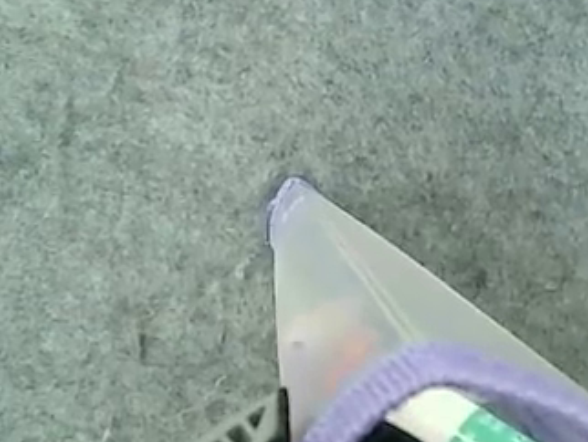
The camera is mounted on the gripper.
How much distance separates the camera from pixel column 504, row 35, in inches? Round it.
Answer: Roughly 11 inches.
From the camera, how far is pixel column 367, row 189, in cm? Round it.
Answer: Roughly 27 centimeters from the viewpoint.
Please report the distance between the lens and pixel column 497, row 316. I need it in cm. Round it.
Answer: 28 centimeters or so.
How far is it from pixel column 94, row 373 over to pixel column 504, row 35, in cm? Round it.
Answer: Straight line: 17 centimeters.
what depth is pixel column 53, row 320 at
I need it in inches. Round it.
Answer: Maybe 10 inches.
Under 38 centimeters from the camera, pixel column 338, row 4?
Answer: Yes.
